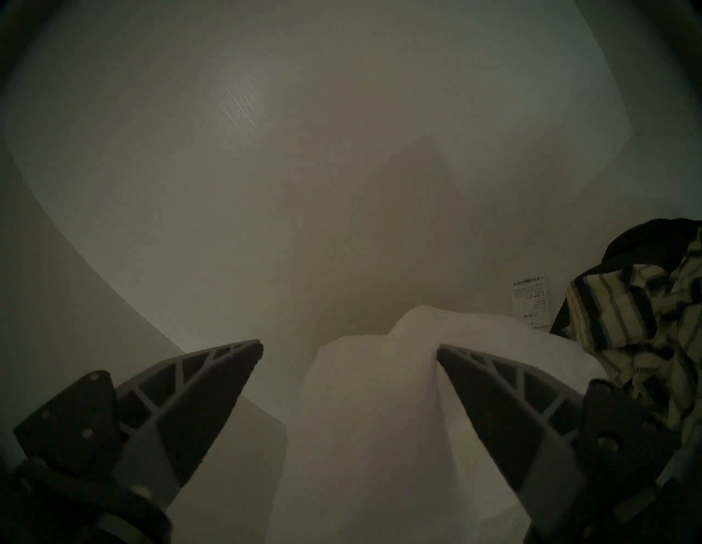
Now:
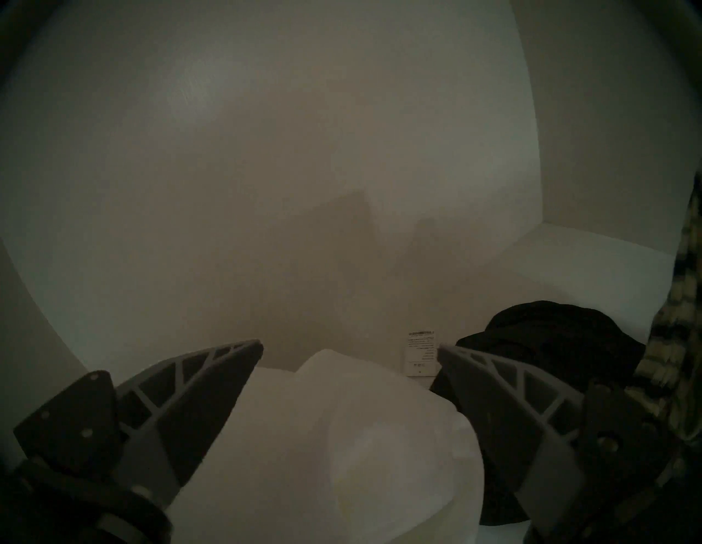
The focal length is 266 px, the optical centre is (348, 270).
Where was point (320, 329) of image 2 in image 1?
[414, 293]
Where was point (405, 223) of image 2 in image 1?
[486, 160]
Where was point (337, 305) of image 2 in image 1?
[427, 265]
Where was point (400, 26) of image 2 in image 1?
out of view
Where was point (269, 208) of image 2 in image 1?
[337, 179]
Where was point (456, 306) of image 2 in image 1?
[564, 244]
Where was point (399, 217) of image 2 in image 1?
[477, 155]
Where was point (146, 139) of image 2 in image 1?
[208, 144]
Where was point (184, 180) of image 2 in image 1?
[252, 173]
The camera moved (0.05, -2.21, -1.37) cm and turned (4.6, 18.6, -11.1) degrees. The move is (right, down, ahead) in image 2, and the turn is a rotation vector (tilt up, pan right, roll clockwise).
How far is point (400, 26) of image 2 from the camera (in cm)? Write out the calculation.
Match in image 1: out of view, so can't triangulate
Estimated depth ≈ 35.3 cm
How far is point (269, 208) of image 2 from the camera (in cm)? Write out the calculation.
Match in image 1: (337, 179)
Lens distortion: small
Without the rotation = (337, 179) rotated by (-4.6, -18.6, 11.1) degrees = (265, 189)
Disparity in y = 189 - 208 = -19 px
Pixels from centre = 189 - 270 = -81 px
Depth = (focal length × move down - pixels from centre × move ahead) / disparity = (266 × (-2.21) - (-81) × (-1.37)) / (-19) = (-587.86 - 110.97) / (-19) = -698.83 / (-19) = 36.8 cm
